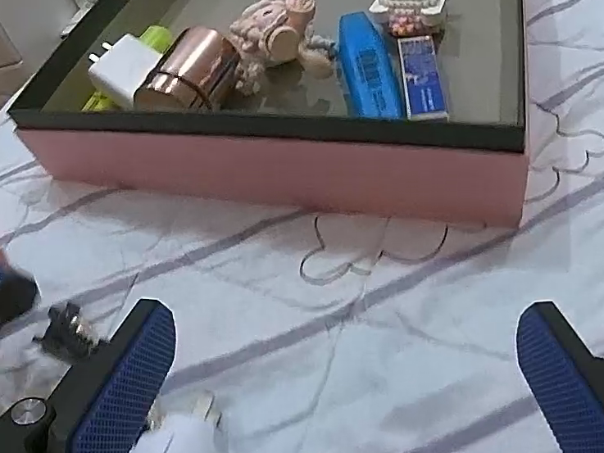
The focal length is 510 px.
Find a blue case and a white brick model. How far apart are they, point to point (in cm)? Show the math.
Blue case: pixel (370, 65), depth ≈ 26.8 cm
White brick model: pixel (410, 4), depth ≈ 28.1 cm
Difference across the image ≈ 4.8 cm
Depth difference = 28.1 − 26.8 = 1.3 cm
Straight-line distance = √(difference across the image² + depth difference²) = √(4.8² + 1.3²) = 5.0 cm
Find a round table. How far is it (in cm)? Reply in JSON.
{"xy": [435, 352], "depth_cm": 18.2}
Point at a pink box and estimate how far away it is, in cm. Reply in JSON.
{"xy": [271, 164], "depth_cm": 22.2}
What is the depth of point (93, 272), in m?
0.238
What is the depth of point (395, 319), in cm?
19.5
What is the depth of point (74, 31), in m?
0.299
